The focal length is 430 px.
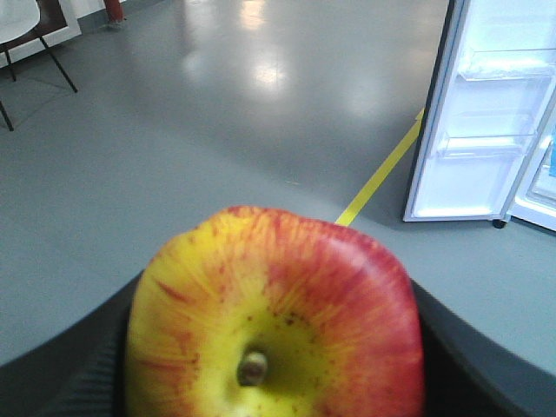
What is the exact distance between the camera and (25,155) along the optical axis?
219.7 centimetres

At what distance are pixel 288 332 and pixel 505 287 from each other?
1617 millimetres

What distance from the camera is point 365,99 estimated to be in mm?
2476

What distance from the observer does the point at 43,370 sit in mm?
72

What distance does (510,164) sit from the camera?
146.5 cm

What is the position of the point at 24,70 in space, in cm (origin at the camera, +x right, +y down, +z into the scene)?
(-168.9, -83.6, 290.7)

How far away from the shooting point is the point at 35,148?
2.233m

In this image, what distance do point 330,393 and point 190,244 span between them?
41 millimetres

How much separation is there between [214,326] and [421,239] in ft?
5.489

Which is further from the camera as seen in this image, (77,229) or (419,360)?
(77,229)

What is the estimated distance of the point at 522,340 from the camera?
1325 millimetres

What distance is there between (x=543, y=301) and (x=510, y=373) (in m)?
1.628

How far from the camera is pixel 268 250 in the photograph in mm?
90

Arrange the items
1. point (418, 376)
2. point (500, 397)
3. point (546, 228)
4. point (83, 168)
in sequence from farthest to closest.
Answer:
point (83, 168) > point (546, 228) > point (418, 376) > point (500, 397)

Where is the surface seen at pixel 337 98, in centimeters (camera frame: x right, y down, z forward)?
(35.7, -56.2, 249.8)

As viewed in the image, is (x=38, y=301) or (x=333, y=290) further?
(x=38, y=301)

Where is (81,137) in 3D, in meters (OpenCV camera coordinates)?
(-1.035, -0.304, 2.293)

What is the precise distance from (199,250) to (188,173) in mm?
1987

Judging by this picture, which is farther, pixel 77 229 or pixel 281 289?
pixel 77 229

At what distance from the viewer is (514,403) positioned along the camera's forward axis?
0.064 metres

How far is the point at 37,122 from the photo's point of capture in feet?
7.940

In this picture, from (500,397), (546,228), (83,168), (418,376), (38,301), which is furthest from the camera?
(83,168)

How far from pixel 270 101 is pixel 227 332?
8.162 ft
